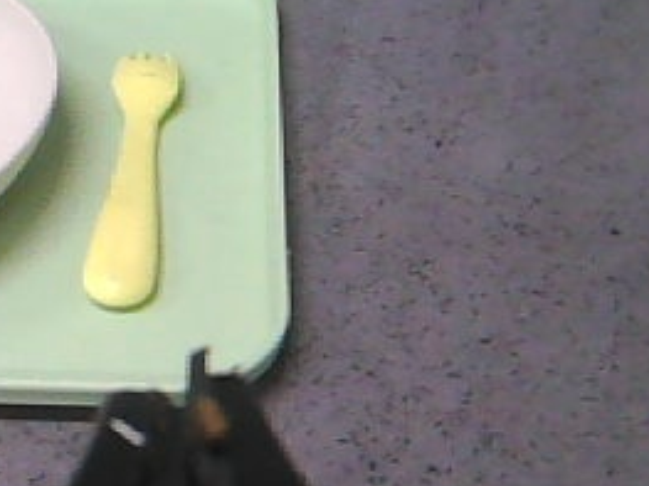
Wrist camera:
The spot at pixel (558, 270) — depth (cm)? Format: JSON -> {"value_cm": 39.1}
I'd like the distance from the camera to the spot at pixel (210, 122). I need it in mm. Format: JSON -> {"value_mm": 443}
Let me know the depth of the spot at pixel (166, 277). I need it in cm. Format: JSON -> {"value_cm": 37.2}
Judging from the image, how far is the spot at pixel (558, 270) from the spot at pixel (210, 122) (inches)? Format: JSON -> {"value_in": 5.3}
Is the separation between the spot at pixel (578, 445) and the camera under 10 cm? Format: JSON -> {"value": false}
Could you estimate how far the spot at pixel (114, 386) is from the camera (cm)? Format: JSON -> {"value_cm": 31.5}
